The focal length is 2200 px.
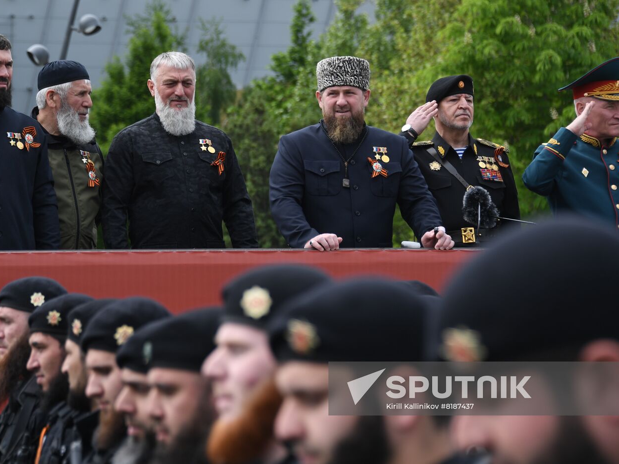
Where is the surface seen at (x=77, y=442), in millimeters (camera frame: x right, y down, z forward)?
(-722, 657, 6850)

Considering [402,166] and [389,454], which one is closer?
[389,454]

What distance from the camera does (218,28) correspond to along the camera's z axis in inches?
3093

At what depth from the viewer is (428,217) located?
13.4 m

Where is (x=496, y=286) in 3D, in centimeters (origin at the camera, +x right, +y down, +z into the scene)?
(27, 8, 312)

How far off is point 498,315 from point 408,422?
0.94 m

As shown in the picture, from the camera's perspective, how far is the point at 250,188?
51.4 meters

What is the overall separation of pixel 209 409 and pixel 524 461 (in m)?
2.12

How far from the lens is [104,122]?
159 ft

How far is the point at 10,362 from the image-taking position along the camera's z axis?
910 cm

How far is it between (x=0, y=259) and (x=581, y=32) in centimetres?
2044

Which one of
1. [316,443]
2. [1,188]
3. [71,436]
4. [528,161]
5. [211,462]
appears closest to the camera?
[316,443]

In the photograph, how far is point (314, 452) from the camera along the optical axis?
393cm

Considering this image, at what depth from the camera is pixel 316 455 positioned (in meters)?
3.92

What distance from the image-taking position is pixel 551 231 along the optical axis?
316 centimetres

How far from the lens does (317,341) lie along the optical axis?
4.02 meters

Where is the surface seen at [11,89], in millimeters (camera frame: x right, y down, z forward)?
(-1916, -917, 14120)

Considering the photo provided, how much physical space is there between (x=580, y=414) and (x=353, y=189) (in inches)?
410

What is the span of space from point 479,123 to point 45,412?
24240 millimetres

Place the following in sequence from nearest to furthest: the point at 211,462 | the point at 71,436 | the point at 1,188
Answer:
the point at 211,462 → the point at 71,436 → the point at 1,188

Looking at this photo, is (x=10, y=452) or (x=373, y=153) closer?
(x=10, y=452)

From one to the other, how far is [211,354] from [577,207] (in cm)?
901

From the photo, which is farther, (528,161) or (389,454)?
(528,161)
